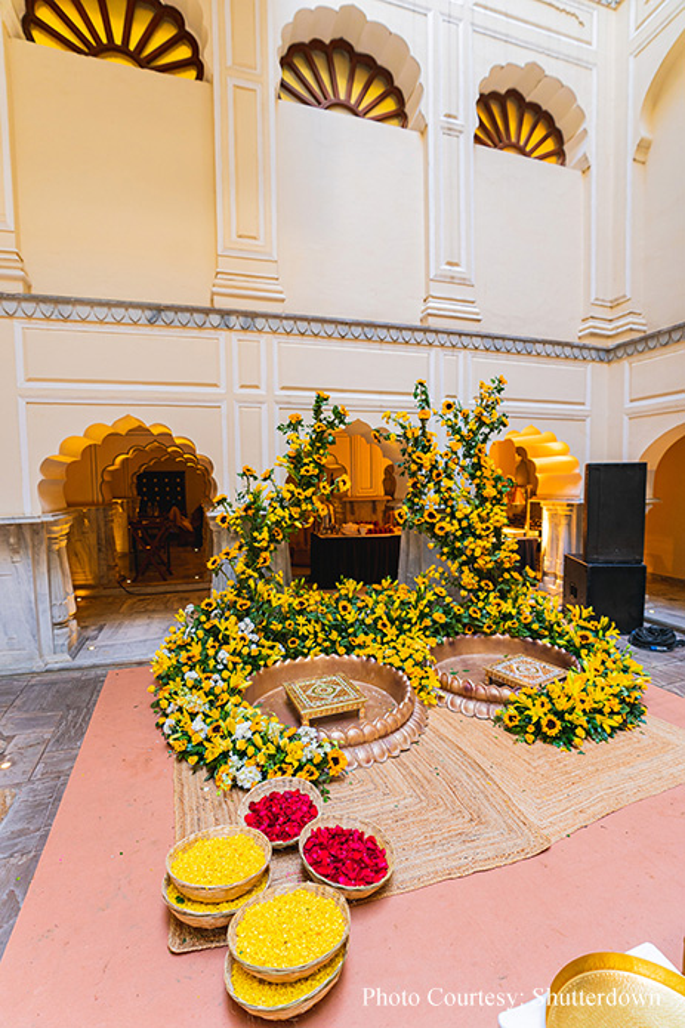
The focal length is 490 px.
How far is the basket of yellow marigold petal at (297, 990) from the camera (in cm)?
155.5
